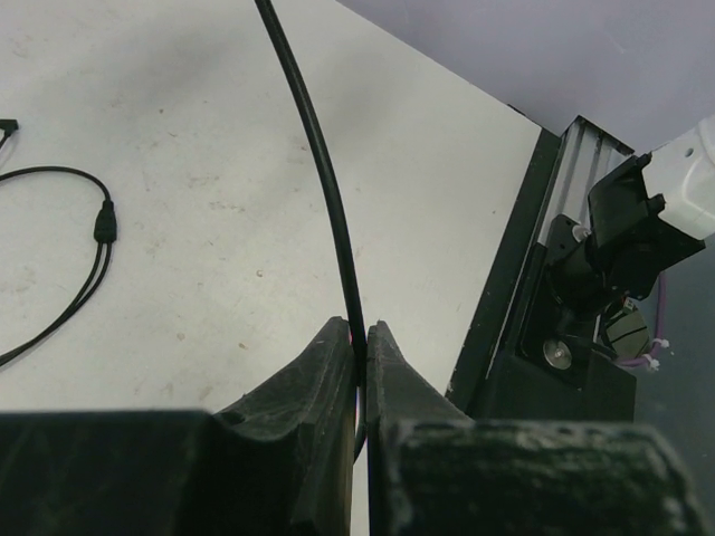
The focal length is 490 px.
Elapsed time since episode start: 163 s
the table seen at column 186, row 89 or the jack plug seen at column 2, row 124 nearer to camera

jack plug

how far apart the jack plug seen at column 2, row 124 and the table seen at column 186, row 89
I need it in cm. Just the number.

15.1

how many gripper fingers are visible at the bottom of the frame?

Two fingers.

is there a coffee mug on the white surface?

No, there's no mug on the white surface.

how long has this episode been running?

It's been running for 163 s.

Depth-wise, how much farther is the surface at column 528, row 156 than the surface at column 635, row 289, in cm? Just the number.

19.3

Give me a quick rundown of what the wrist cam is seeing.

The dark gripper fingers are at the bottom, with a black cable running up from between them over a scuffed white tabletop. Another black cable with a Y-shaped split lies on the left. On the right, past the table edge, there's a black and white mechanism mounted on a metal rail, with a purple wire near it.

